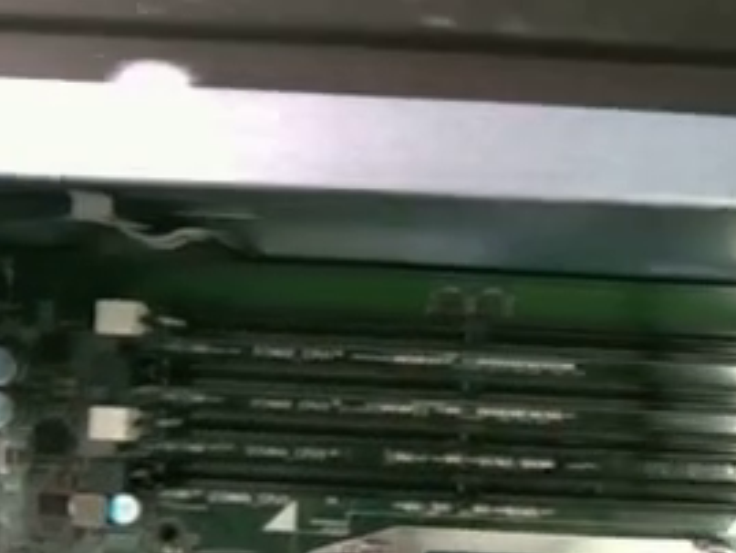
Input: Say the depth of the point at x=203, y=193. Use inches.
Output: ~3.2 in
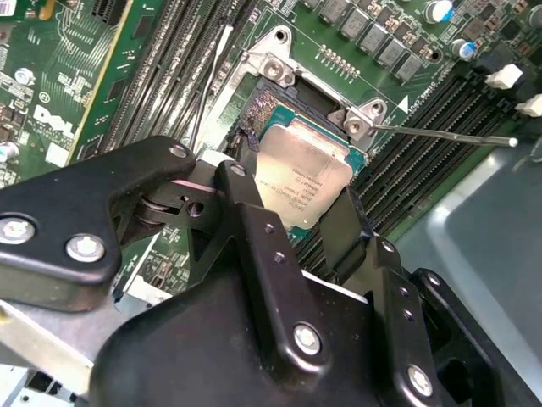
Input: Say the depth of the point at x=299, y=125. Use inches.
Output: ~5.8 in
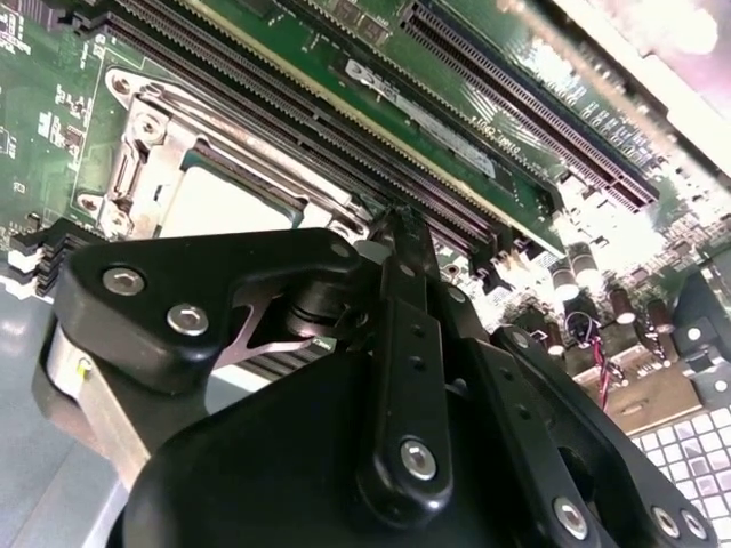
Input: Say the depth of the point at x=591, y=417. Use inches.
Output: ~3.9 in
